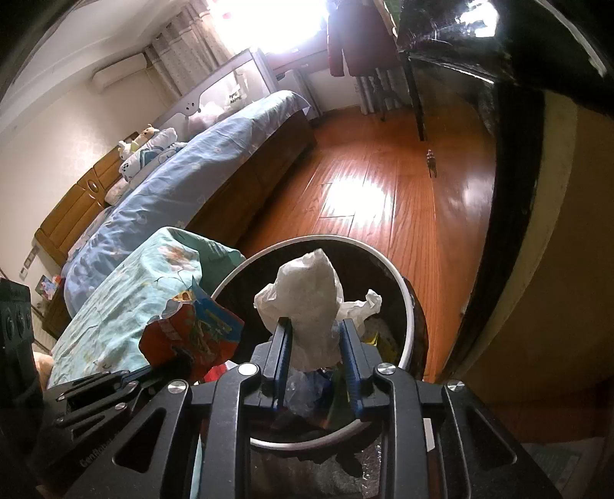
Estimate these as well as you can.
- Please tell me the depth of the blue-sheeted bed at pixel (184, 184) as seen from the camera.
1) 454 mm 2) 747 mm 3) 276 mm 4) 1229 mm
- 2) 747 mm
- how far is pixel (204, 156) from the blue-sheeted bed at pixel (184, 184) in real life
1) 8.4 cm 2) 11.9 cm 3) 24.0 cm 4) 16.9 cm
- 4) 16.9 cm
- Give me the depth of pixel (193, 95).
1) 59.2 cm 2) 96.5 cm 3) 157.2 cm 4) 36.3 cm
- 3) 157.2 cm
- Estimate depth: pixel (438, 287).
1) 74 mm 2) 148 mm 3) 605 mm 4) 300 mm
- 3) 605 mm
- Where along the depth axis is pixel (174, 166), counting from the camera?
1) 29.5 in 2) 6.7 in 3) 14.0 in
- 1) 29.5 in
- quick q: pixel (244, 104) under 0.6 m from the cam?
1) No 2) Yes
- 1) No
